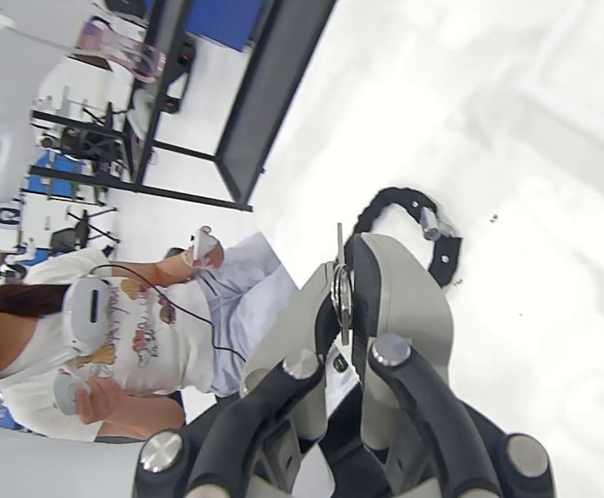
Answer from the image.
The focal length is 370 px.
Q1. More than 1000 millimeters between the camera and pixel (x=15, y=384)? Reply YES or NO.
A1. NO

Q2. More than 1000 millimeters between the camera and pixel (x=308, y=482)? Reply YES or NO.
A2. NO

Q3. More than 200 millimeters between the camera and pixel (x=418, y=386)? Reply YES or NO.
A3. NO

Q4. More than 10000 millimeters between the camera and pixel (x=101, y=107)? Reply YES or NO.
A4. NO

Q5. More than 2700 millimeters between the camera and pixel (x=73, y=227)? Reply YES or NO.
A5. YES

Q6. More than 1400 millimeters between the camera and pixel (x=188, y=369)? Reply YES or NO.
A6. NO

